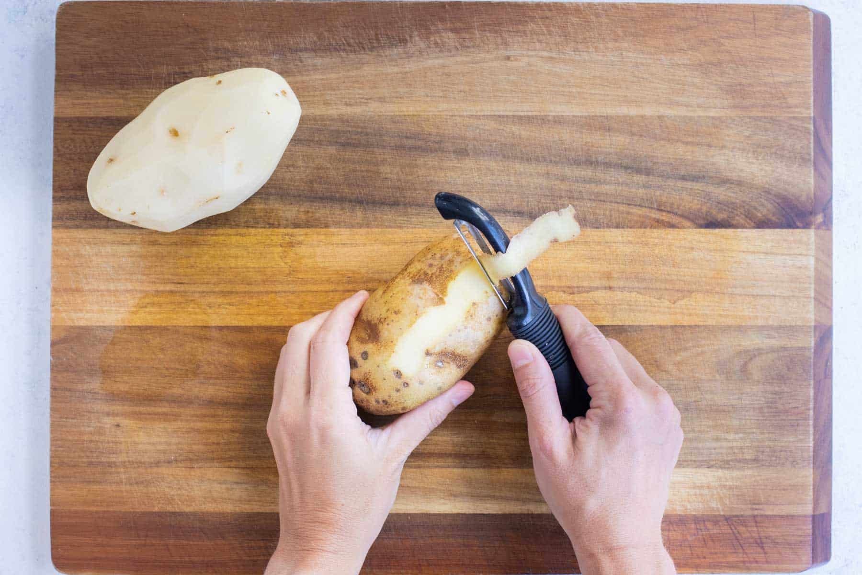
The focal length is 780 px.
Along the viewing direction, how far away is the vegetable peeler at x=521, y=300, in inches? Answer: The distance between the lens and the vegetable peeler at x=521, y=300 is 20.2 in.
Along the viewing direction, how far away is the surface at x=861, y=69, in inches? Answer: The distance between the lens and the surface at x=861, y=69 is 26.1 in.
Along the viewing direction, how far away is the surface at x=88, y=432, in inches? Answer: The distance between the lens and the surface at x=88, y=432 is 24.4 in.
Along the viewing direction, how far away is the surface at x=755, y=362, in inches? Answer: The distance between the lens and the surface at x=755, y=362 is 24.4 in.
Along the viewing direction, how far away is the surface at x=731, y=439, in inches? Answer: The distance between the lens and the surface at x=731, y=439 is 24.4 in.
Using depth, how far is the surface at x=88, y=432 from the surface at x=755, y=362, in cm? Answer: The surface at x=755, y=362 lies at a distance from the surface at x=88, y=432 of about 53.0 cm.
